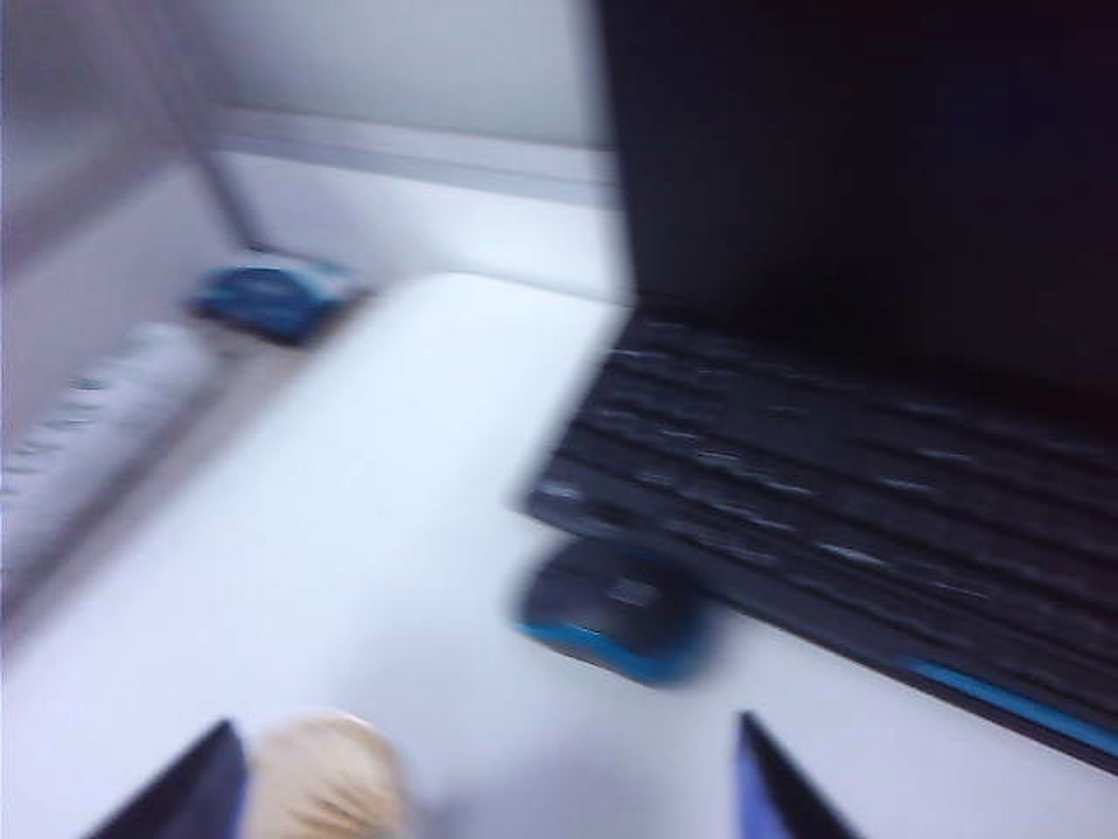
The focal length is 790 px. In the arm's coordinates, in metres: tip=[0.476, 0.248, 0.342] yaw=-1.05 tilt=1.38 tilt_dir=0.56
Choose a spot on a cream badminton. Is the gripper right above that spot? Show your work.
Cream badminton: pixel (327, 780)
Where the gripper would land: below the image
Error right in the image ~ -0.103 m
Error up in the image ~ 0.070 m
Image right, in the arm's axes = (cos(yaw), sin(yaw)) = (cos(-1.05), sin(-1.05)) = (0.498, -0.867)
Image up, in the arm's axes = (-sin(yaw), cos(yaw)) = (0.867, 0.498)
Move = error right * image right + error up * image up = -0.103 * (0.498, -0.867) + 0.070 * (0.867, 0.498) = (0.009, 0.124) m
New position = tip + move = (0.476, 0.248) + (0.009, 0.124) = (0.485, 0.372) m
Length of the move = sqrt(0.009**2 + 0.124**2) = 0.124 m
Lined up (within 0.02 m)? 0.124 >= 0.02, so no
